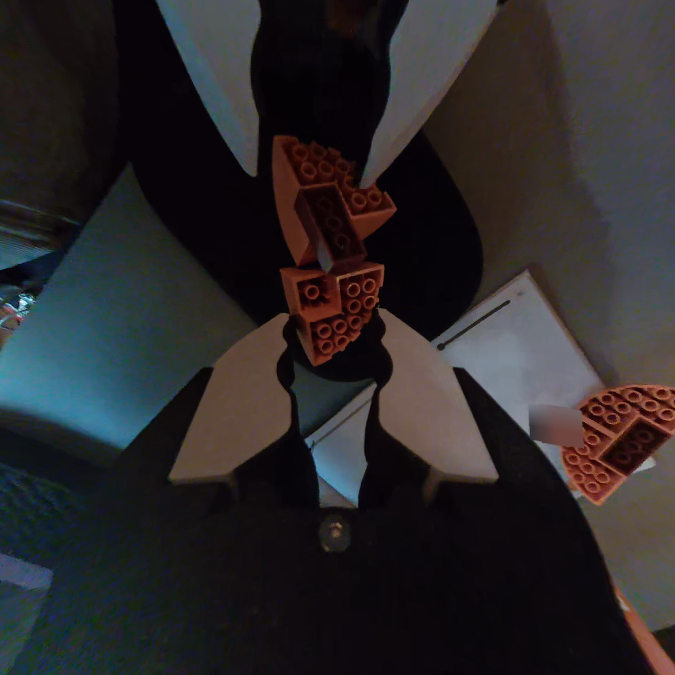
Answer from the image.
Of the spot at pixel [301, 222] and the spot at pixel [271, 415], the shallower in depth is the spot at pixel [271, 415].
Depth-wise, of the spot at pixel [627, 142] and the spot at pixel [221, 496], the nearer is the spot at pixel [221, 496].
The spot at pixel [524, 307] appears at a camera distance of 16.6 centimeters.
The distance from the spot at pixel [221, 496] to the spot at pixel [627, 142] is 22.0 centimeters.
